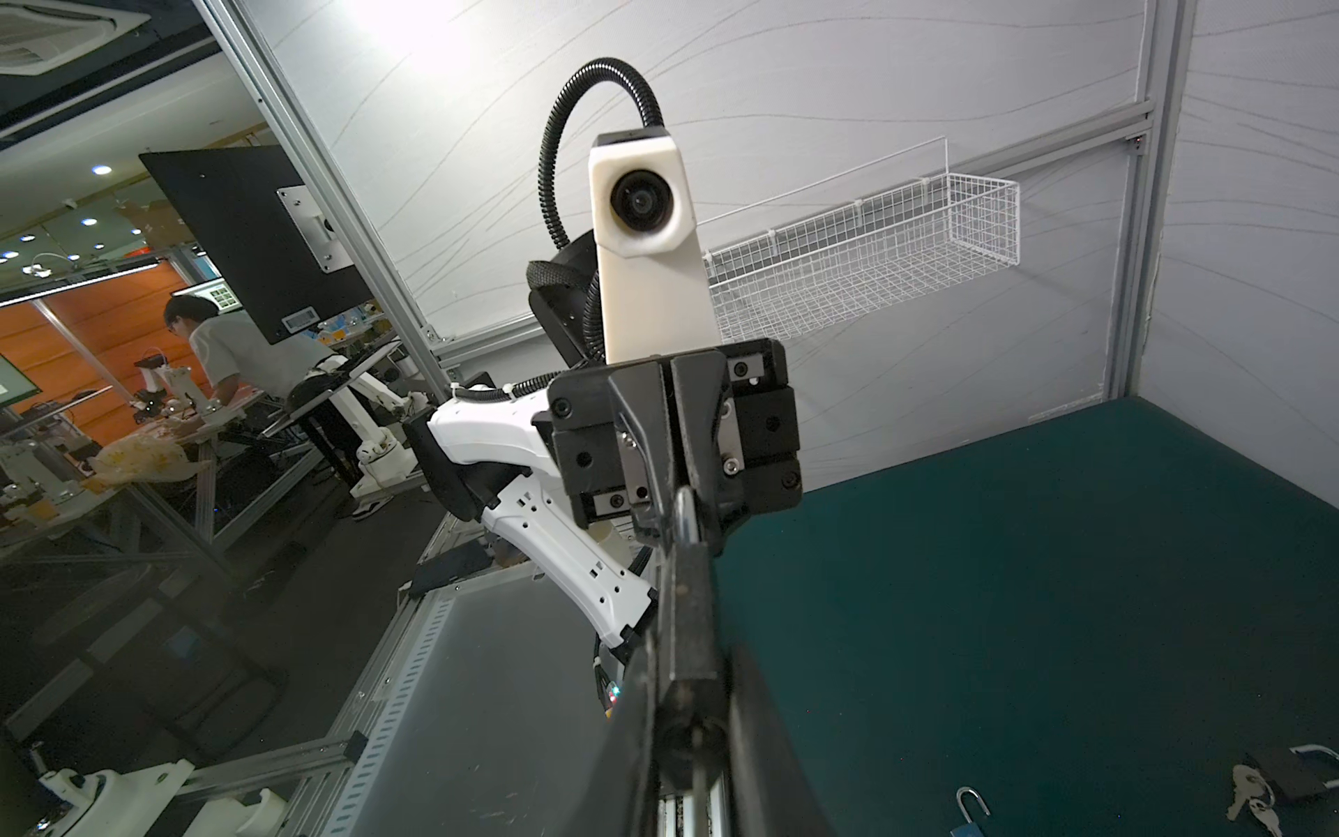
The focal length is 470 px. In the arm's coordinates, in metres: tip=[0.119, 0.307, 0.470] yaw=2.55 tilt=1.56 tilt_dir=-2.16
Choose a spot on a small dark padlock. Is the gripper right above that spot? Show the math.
Small dark padlock: pixel (688, 629)
Going straight down, the gripper lands at: (689, 672)
Gap right in the picture ≈ 0.005 m
Gap up in the picture ≈ -0.006 m (as if seen from straight overhead; perspective puts the point's pixel above the landing spot)
Picture right, in the arm's axes = (cos(yaw), sin(yaw)) = (cos(2.55), sin(2.55)) = (-0.830, 0.558)
Picture up, in the arm's axes = (-sin(yaw), cos(yaw)) = (-0.558, -0.830)
Move = gap right × picture right + gap up × picture up = 0.005 × (-0.830, 0.558) + (-0.006) × (-0.558, -0.830) = (-0.001, 0.008) m
New position = tip + move = (0.119, 0.307) + (-0.001, 0.008) = (0.118, 0.315) m
Length of the move = √((-0.001)² + 0.008²) = 0.008 m
Lined up (within 0.02 m)? 0.008 < 0.02, so yes
